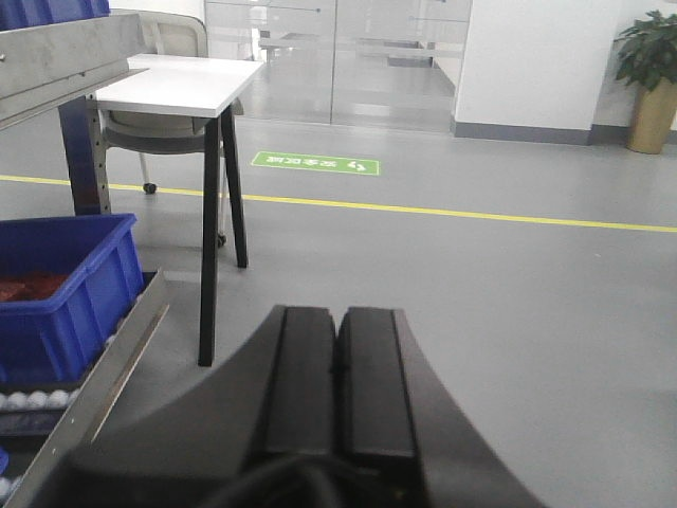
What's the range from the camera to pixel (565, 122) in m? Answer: 3.892
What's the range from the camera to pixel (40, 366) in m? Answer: 0.892
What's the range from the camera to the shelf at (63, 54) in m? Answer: 0.851
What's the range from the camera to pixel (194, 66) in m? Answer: 1.712
